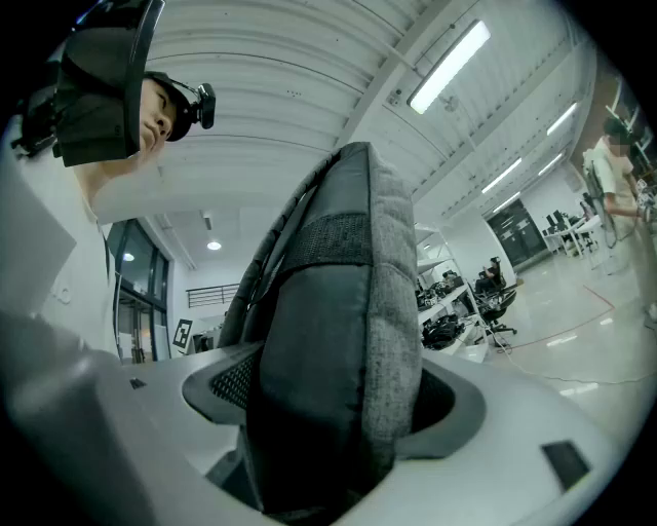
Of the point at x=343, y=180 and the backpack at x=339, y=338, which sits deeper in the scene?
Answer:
point at x=343, y=180
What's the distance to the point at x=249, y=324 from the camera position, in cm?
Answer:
9.6
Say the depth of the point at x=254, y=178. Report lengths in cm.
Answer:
155.8
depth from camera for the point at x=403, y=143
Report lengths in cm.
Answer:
163.6
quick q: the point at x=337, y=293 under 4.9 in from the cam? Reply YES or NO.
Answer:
YES
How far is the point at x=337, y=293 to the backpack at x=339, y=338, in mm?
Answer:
22
